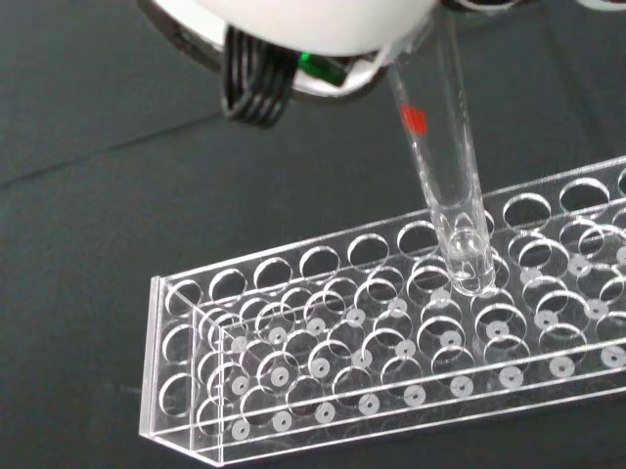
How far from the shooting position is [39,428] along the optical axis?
369 mm

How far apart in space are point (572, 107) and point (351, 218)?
14.6 cm

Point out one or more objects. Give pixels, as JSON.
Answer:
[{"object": "clear glass test tube", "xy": [445, 165]}]

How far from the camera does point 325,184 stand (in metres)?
0.392

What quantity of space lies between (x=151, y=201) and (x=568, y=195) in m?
0.281

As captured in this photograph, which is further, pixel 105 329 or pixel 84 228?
pixel 84 228

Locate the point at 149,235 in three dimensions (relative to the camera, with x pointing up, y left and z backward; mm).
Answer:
(0, 117, -421)

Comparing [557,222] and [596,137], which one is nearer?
[557,222]

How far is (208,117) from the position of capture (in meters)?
0.463

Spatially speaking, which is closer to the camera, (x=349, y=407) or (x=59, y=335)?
(x=349, y=407)

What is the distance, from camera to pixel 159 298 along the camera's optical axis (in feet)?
0.969

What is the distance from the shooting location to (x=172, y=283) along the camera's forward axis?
0.982 feet

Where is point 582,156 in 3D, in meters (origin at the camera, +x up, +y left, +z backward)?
(0.044, -0.150, -0.339)

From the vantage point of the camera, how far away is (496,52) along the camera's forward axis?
1.312 feet

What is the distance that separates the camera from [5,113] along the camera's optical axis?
1.847ft

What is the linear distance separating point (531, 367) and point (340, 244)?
0.358ft

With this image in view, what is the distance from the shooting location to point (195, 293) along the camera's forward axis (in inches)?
12.05

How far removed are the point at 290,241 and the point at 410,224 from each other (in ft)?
0.391
